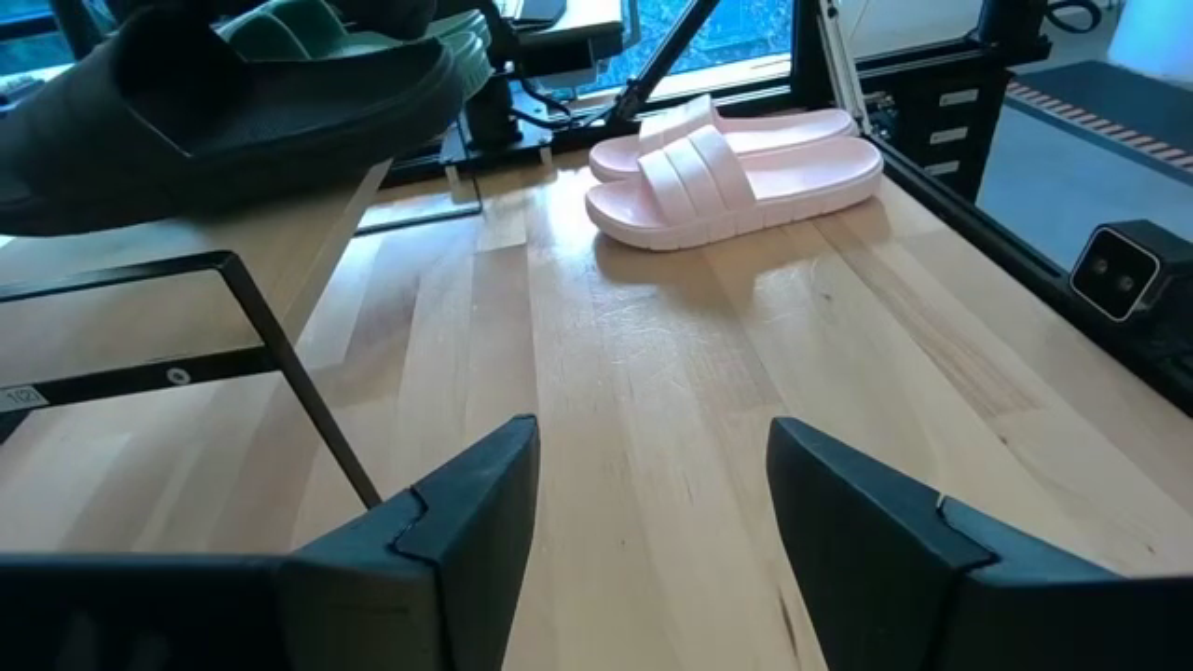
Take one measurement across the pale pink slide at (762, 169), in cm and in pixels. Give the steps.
True span: about 25.4 cm
Edge pixels: (590, 214), (869, 143)
Span in the image = sqrt((869 - 590)^2 + (214 - 143)^2) = 288 px
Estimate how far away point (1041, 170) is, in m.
2.031
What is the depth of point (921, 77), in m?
0.701
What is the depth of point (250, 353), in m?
0.197
